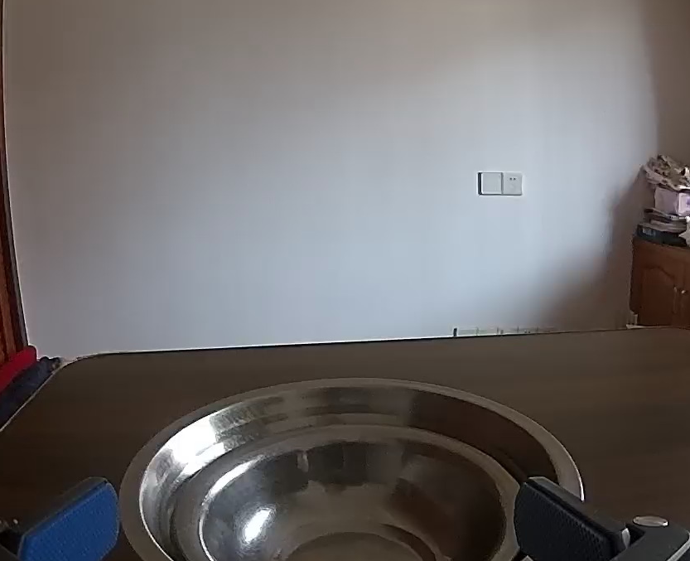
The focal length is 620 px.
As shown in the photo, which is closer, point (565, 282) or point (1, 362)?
point (1, 362)

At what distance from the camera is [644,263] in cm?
210.2

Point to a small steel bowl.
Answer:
(340, 529)

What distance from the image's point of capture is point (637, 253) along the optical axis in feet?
7.043

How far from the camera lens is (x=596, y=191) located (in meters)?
2.132

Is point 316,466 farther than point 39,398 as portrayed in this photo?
No

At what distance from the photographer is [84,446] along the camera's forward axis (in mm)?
379

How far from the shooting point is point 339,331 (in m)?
2.196

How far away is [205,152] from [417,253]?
0.817 metres

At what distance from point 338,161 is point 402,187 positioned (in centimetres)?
23.6

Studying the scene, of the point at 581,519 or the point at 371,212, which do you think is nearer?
the point at 581,519

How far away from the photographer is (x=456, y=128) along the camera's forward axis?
2.076 m

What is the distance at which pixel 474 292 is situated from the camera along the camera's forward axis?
86.22 inches

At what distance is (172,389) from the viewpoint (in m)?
0.473

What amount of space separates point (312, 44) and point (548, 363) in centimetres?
175.1

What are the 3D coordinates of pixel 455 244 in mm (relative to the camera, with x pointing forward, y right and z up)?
(2154, 391, 128)

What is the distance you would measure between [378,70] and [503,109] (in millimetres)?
455

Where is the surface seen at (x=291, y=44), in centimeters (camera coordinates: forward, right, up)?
(199.7, -17.4, 81.0)

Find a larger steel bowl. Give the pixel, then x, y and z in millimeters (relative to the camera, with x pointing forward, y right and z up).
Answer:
[356,413], at (283, 6, -62)
